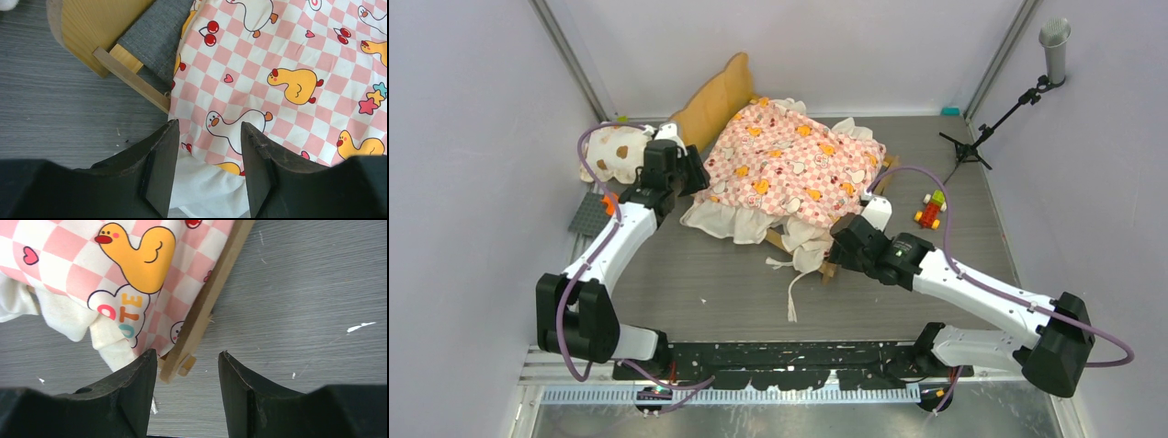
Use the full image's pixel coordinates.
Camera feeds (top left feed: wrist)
Before grasping the pink checkered mattress @ [321, 62], does the gripper need to go left? True or false?
=> False
What's the forward offset of the pink checkered mattress @ [321, 62] from the fingertips along the tool axis?
=> Approx. 3.1 inches
